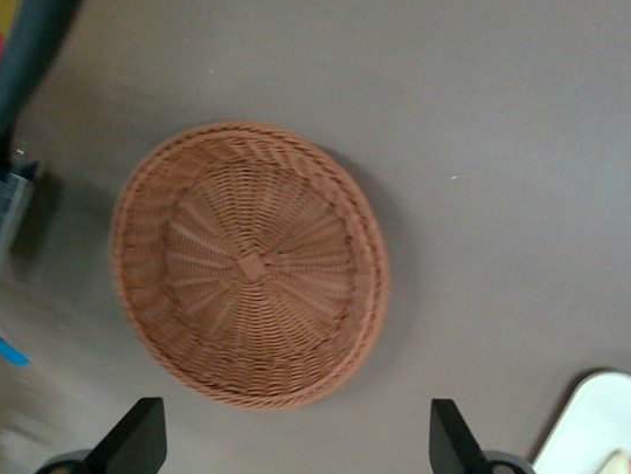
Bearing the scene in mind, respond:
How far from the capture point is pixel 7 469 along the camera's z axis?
0.67 meters

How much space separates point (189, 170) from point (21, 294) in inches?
12.40

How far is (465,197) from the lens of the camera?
1.417 ft

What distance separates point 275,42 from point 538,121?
258 millimetres

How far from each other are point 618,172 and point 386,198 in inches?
8.23

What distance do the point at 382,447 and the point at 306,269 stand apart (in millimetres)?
228

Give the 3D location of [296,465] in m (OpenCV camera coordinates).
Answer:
(-0.024, 0.279, 0.540)

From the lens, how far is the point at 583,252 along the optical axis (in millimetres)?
413

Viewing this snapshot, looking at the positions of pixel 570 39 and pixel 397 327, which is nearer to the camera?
pixel 570 39

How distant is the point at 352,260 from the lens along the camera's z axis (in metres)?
0.45

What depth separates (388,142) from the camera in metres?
0.44

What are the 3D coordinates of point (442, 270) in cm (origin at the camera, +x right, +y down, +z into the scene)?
(12.8, 3.4, 45.1)

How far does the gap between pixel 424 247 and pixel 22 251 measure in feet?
1.62

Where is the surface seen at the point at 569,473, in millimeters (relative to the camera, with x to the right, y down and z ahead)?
(267, 248, 449)

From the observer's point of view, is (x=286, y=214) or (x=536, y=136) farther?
(x=286, y=214)

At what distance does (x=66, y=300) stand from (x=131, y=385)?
0.446 ft

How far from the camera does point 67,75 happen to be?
0.52 m

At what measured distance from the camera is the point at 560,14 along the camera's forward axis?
1.263ft

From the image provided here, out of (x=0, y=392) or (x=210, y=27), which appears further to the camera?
(x=0, y=392)

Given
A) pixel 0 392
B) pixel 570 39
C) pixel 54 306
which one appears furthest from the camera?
pixel 0 392

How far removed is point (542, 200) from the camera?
415 millimetres

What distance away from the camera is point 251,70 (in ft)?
1.52

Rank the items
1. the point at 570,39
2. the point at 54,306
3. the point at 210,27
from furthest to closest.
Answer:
the point at 54,306 > the point at 210,27 > the point at 570,39
